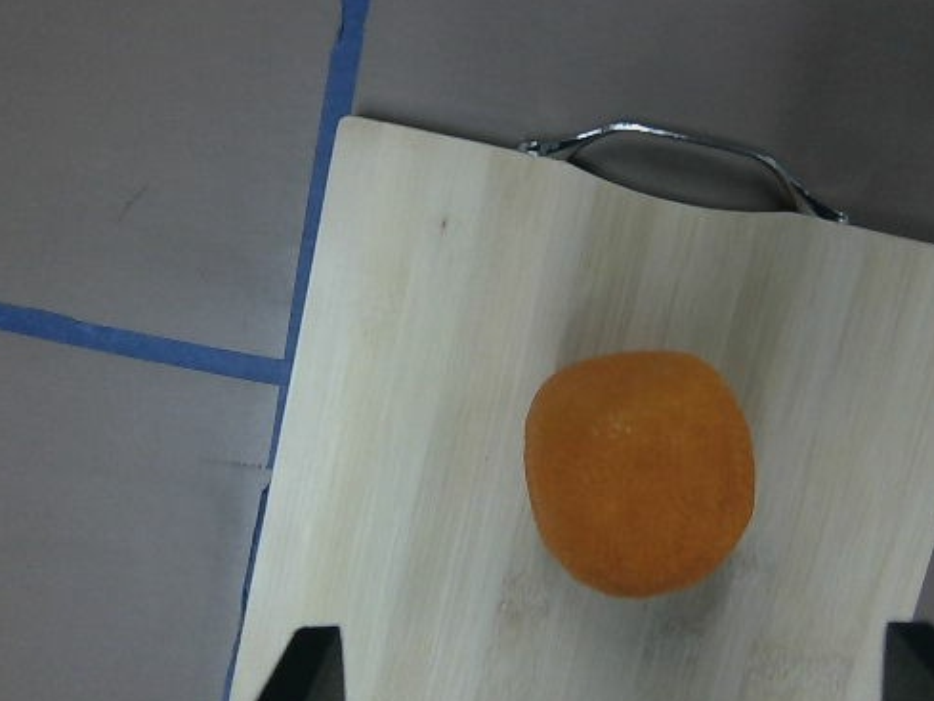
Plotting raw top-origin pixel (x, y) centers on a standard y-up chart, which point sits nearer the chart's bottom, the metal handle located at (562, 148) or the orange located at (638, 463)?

the metal handle

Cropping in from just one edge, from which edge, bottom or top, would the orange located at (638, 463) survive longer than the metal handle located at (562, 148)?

top

